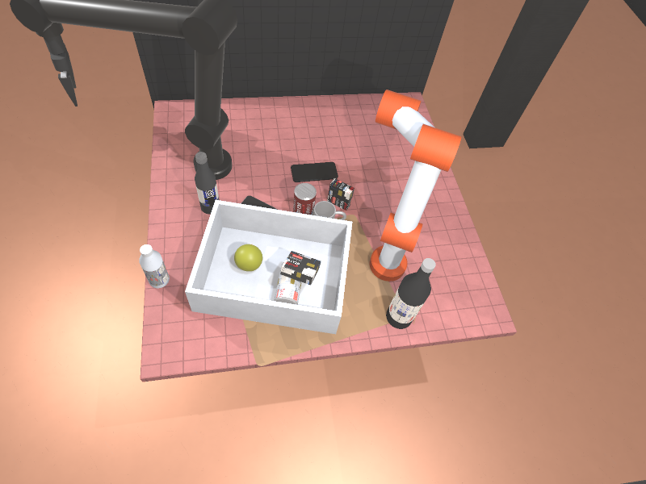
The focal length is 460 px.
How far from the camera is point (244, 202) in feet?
4.821

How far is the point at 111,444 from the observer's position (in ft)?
5.843

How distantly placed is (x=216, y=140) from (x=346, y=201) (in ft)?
1.446

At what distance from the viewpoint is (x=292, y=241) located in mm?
1413

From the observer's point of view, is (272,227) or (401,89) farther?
(401,89)

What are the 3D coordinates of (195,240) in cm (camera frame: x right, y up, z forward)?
(-38.3, 0.4, 138.6)

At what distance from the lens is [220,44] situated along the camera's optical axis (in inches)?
42.98

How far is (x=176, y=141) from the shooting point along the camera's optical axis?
1596mm

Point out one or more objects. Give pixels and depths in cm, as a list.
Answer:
- box (300, 268): 123.6 cm
- can (304, 198): 135.8 cm
- bottle (410, 296): 113.4 cm

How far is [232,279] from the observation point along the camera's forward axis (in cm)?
132.4

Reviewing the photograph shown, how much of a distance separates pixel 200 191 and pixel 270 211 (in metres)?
0.219

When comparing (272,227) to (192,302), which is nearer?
(192,302)

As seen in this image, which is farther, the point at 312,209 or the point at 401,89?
the point at 401,89

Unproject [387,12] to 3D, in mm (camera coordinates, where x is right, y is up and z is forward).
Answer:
(215, 771, 1544)

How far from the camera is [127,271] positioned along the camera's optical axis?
2.186 meters

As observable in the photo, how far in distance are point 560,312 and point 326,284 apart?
1510mm

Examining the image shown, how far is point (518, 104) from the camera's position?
8.490 feet

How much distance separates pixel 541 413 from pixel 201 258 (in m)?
1.648
